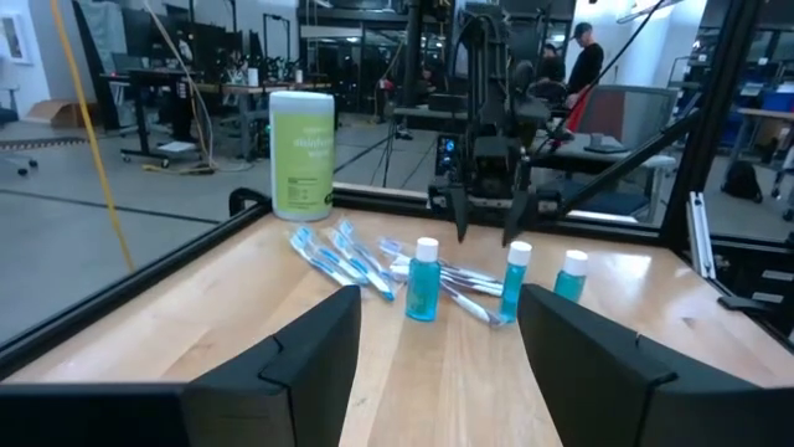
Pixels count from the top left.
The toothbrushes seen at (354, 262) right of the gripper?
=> no
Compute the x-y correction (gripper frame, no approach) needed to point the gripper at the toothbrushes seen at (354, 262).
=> Move the gripper 2.9 inches left and 7.0 inches down.
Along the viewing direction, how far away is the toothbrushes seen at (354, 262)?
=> 21.6 inches from the camera.
